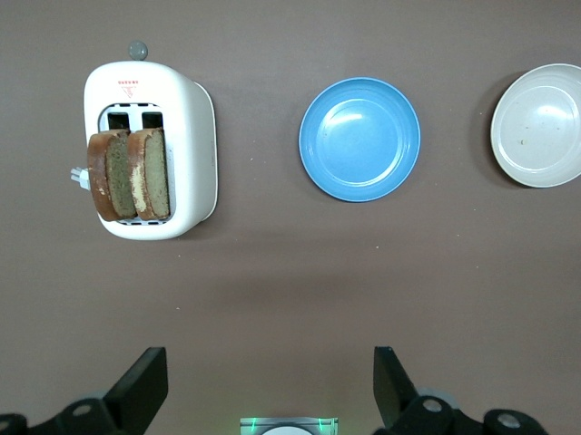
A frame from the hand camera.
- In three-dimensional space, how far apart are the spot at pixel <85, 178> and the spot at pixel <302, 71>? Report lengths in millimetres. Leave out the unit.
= 393
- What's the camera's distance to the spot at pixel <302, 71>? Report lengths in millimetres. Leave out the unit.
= 567
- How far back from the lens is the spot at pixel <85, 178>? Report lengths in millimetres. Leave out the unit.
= 566
